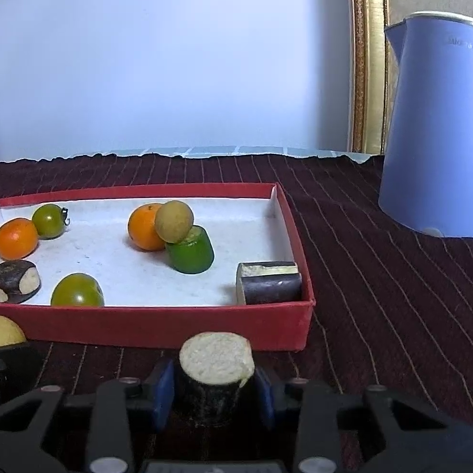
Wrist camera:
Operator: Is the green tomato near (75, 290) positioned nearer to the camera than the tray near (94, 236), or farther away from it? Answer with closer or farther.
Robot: closer
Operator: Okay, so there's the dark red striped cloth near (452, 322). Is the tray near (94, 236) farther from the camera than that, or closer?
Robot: farther
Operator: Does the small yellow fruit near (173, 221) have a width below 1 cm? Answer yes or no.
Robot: no
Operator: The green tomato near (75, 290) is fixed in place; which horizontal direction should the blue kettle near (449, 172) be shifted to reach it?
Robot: left
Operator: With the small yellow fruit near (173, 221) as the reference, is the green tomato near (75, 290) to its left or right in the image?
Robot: left
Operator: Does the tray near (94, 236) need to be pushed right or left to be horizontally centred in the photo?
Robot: right
